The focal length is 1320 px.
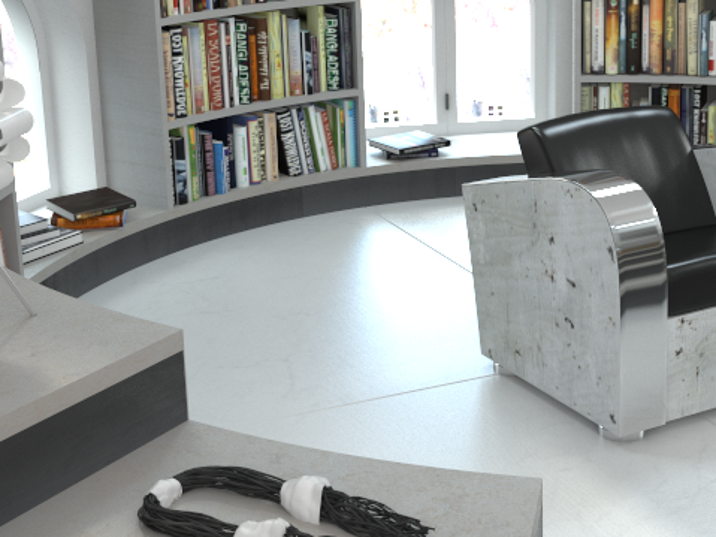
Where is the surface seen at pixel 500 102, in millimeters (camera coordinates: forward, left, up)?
(32895, -3548, 4141)

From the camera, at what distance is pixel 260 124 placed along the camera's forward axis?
5321mm

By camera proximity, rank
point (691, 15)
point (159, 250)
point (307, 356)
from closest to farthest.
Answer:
point (307, 356) < point (159, 250) < point (691, 15)

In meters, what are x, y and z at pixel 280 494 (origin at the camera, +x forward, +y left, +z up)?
(2.09, 0.12, -0.35)

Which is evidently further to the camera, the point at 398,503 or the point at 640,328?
the point at 640,328

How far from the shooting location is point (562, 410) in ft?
12.0

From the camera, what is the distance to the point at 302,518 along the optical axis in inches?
81.3

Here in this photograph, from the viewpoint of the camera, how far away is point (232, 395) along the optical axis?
3.81 metres

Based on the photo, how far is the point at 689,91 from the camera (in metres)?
5.52

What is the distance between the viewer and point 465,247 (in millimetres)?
5042

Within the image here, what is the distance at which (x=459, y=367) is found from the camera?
3.95m

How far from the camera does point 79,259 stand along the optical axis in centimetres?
463

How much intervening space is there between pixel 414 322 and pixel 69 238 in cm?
126

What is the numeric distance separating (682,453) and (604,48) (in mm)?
2746

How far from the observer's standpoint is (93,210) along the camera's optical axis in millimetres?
4776

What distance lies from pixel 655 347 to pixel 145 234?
2.23 metres

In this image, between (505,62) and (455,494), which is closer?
(455,494)

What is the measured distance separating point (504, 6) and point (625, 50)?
27.5m

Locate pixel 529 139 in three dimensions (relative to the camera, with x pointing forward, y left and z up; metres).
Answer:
(3.81, -0.50, 0.37)

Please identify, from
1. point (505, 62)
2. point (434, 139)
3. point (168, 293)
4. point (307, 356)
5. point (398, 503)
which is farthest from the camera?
point (505, 62)

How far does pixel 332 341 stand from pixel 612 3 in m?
2.17

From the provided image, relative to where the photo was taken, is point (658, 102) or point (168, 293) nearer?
point (168, 293)

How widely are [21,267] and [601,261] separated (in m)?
1.92
